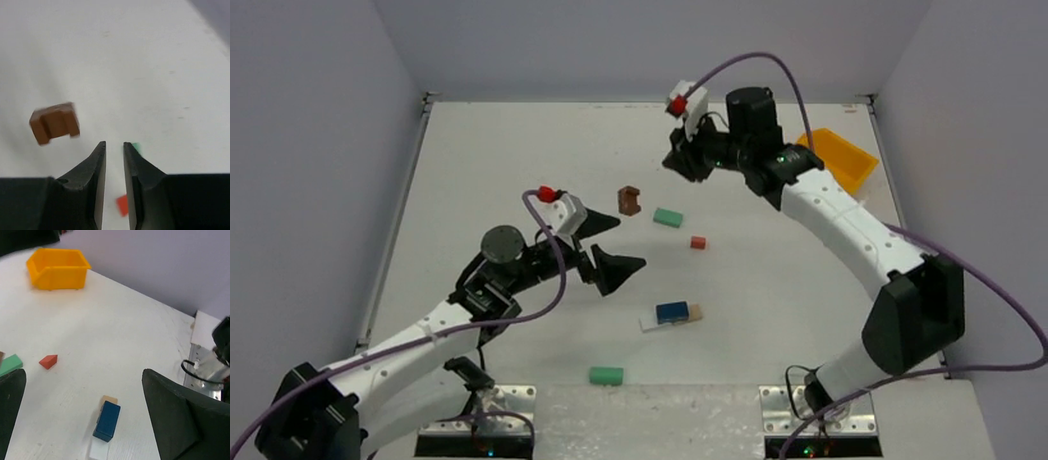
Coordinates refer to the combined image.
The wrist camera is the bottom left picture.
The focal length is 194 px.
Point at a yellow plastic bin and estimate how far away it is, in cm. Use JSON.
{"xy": [59, 267], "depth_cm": 55.5}
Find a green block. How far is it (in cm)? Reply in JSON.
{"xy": [8, 365], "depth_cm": 39.2}
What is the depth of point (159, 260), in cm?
64.2
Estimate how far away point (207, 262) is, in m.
0.581
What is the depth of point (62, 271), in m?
0.567
